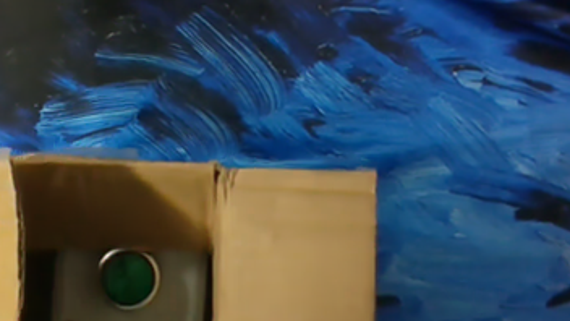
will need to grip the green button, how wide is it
approximately 2.4 centimetres
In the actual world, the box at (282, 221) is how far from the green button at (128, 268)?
approximately 9.2 centimetres
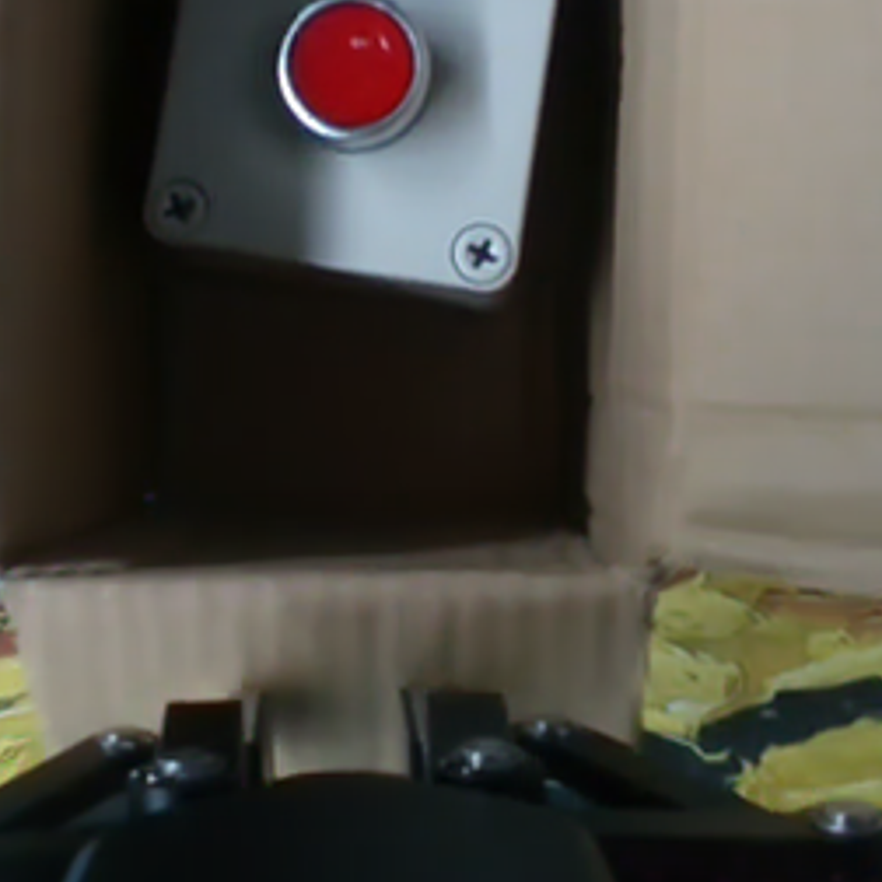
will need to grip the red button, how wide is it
approximately 2.5 centimetres
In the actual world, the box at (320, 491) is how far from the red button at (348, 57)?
approximately 12.5 centimetres
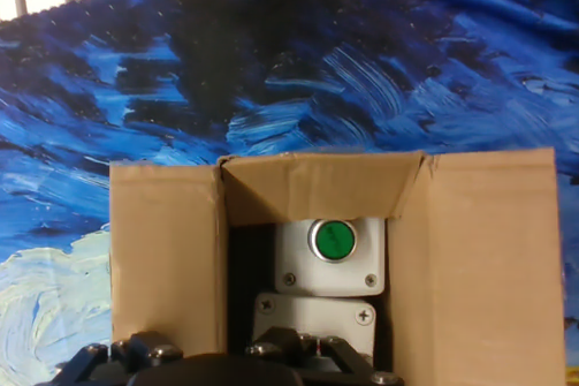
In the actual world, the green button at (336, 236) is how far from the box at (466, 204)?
approximately 8.3 centimetres
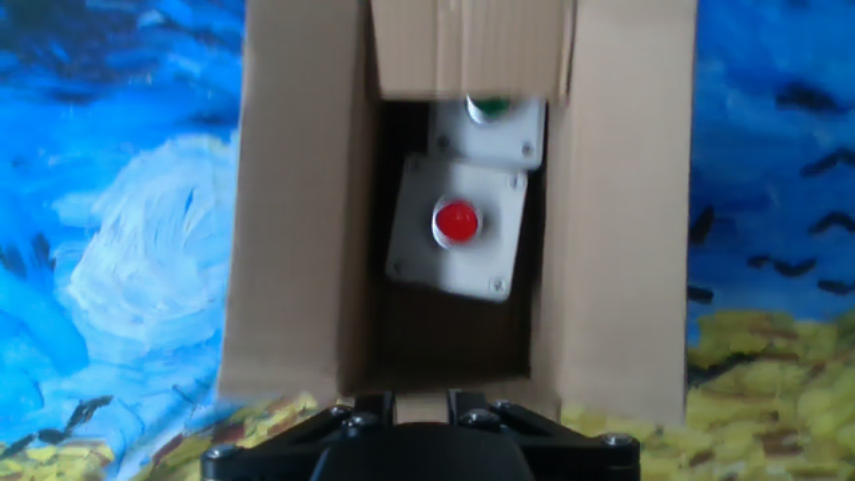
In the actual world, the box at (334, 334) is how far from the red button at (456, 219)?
approximately 9.5 centimetres
